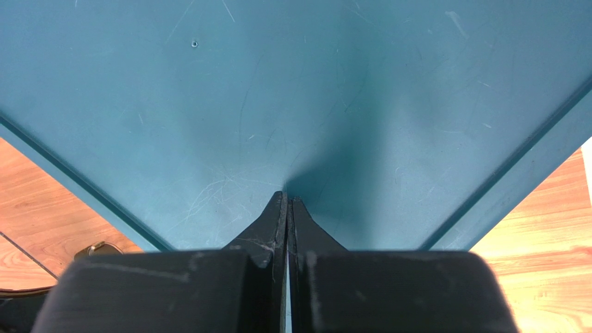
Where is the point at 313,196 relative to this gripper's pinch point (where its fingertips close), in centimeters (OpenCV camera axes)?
(1.1, -0.2, -0.3)

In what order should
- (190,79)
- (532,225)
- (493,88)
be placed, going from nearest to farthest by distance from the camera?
(493,88), (190,79), (532,225)

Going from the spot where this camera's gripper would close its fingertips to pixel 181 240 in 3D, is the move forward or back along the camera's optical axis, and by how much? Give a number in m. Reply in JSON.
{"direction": "forward", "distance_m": 0.020}

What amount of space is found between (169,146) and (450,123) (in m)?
0.137

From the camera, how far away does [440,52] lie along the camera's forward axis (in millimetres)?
123

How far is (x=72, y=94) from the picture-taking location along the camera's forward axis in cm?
16.6

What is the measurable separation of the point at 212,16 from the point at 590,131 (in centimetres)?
16.6

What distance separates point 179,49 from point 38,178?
1.201 feet

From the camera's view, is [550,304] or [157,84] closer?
[157,84]

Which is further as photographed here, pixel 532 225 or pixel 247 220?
pixel 532 225

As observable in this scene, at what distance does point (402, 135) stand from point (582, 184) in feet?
0.818

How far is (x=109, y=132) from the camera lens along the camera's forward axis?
0.543ft

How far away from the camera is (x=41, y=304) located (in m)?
0.277

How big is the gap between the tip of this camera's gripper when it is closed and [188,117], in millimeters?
67

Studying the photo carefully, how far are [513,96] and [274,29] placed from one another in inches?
4.11

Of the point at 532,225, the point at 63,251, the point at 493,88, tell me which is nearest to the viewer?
the point at 493,88

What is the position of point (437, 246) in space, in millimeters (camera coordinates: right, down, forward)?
(68, 38, 138)

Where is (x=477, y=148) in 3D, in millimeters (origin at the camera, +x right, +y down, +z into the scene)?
(79, -7, 126)

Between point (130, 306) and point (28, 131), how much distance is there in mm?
206

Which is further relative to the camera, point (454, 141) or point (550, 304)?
point (550, 304)

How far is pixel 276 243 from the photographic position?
0.086 meters

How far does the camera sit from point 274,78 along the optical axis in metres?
0.140

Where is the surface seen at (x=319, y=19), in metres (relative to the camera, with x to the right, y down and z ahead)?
(0.012, -0.064, 0.130)

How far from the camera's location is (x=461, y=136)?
0.413 feet

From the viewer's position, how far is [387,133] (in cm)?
13.3

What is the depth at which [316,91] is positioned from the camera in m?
0.136

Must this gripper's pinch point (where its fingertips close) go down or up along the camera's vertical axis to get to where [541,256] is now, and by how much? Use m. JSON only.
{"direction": "down", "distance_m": 0.070}
